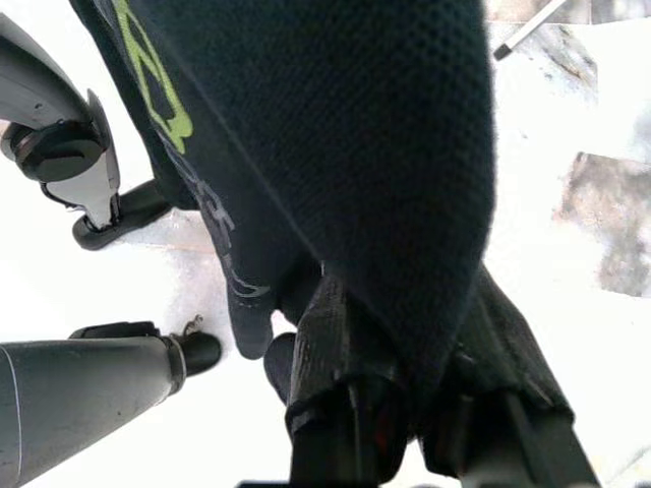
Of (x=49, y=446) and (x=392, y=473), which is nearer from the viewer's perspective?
(x=392, y=473)

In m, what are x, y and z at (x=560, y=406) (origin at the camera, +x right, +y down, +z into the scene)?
(0.039, 0.027, 0.066)

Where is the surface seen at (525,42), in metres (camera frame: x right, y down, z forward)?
(0.477, -0.466, 0.954)

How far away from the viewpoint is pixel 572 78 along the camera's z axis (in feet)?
3.118

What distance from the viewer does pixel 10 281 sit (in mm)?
676

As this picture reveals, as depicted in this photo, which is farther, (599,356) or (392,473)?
(599,356)

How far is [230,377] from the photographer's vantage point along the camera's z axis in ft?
2.258

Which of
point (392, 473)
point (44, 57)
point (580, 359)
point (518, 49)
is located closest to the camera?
point (392, 473)

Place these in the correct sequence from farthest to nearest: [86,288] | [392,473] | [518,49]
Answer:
[518,49], [86,288], [392,473]

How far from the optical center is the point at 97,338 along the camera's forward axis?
1.043 feet

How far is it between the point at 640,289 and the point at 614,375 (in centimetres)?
19.5

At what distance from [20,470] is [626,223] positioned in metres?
1.070

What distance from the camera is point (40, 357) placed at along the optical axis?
8.87 inches

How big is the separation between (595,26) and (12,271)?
53.53 inches

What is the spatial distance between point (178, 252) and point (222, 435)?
31.8 centimetres

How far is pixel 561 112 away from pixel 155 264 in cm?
93.1

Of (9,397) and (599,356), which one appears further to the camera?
(599,356)

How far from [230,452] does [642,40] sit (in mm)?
1311

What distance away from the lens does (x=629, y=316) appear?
83.4 centimetres

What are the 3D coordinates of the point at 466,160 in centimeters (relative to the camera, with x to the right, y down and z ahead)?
(2.1, -1.2, 6.0)

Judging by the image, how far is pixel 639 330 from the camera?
830 mm

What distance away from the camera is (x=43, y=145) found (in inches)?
14.38

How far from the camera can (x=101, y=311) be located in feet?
2.242
